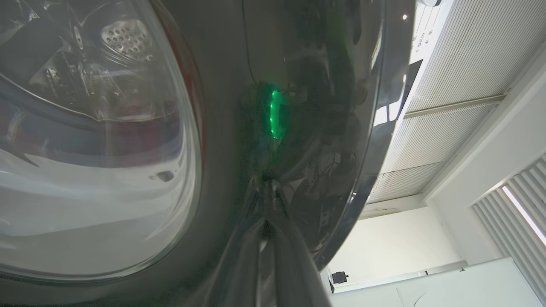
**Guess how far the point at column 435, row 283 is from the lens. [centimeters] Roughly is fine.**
116 cm

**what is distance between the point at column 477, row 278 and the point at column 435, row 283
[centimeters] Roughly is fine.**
23 cm

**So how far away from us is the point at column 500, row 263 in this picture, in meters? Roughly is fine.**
1.10 m

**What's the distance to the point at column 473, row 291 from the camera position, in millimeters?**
1097 mm

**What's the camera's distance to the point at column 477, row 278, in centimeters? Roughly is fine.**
111 cm

